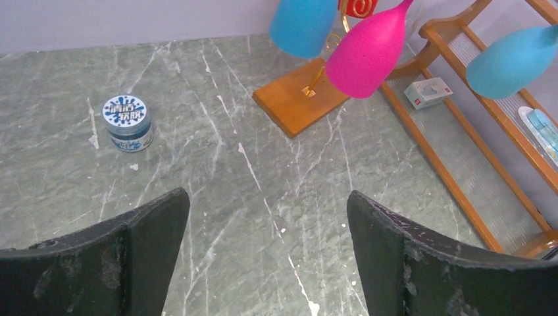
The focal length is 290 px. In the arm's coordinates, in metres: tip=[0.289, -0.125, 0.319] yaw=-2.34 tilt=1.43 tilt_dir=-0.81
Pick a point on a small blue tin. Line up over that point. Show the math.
Small blue tin: at (126, 118)
Where the gripper would land: (215, 277)
Gap right in the image ≈ -0.157 m
Gap up in the image ≈ 0.197 m
Image right, in the arm's axes = (cos(yaw), sin(yaw)) = (cos(-2.34), sin(-2.34)) = (-0.696, -0.718)
Image up, in the arm's axes = (-sin(yaw), cos(yaw)) = (0.718, -0.696)
Move = gap right · image right + gap up · image up = -0.157 · (-0.696, -0.718) + 0.197 · (0.718, -0.696) = (0.251, -0.024) m
Target = tip + move = (0.289, -0.125) + (0.251, -0.024) = (0.540, -0.149) m
Distance to move = √(0.251² + (-0.024)²) = 0.252 m
Already lined up (within 0.02 m)? 0.252 ≥ 0.02, so no
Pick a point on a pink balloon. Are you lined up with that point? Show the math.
Pink balloon: at (361, 62)
Where the gripper would land: (215, 277)
Gap right in the image ≈ 0.135 m
Gap up in the image ≈ 0.228 m
Image right, in the arm's axes = (cos(yaw), sin(yaw)) = (cos(-2.34), sin(-2.34)) = (-0.696, -0.718)
Image up, in the arm's axes = (-sin(yaw), cos(yaw)) = (0.718, -0.696)
Move = gap right · image right + gap up · image up = 0.135 · (-0.696, -0.718) + 0.228 · (0.718, -0.696) = (0.070, -0.256) m
Target = tip + move = (0.289, -0.125) + (0.070, -0.256) = (0.359, -0.381) m
Distance to move = √(0.070² + (-0.256)²) = 0.265 m
Lined up (within 0.02 m)? 0.265 ≥ 0.02, so no
